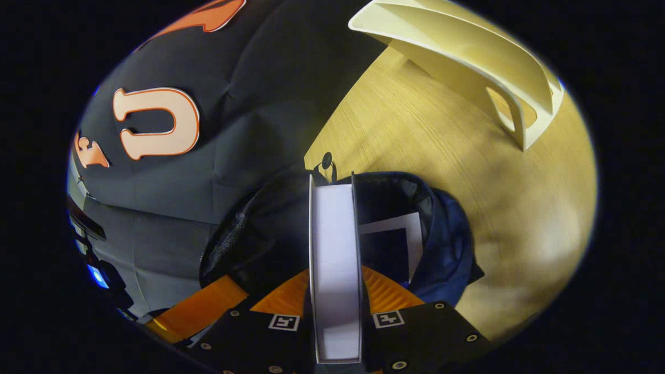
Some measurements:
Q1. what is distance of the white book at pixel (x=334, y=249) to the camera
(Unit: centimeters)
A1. 12.4 cm

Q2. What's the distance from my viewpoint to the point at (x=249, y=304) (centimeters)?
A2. 7.6 cm

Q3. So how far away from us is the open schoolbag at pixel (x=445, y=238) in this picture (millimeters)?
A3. 176 mm

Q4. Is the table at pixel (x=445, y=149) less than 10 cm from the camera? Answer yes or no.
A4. no

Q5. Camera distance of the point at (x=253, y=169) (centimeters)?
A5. 57.0 cm

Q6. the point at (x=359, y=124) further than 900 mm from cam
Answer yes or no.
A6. no

